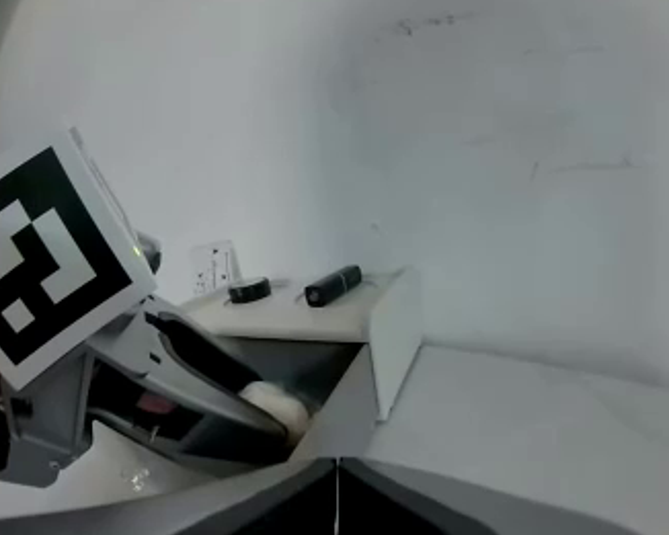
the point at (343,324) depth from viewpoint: 22 cm.
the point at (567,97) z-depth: 21 cm.
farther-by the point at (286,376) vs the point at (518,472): 11 cm.
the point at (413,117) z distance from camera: 27 cm.
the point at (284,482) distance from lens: 8 cm.
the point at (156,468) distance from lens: 14 cm.
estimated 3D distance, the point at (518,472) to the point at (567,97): 29 cm.
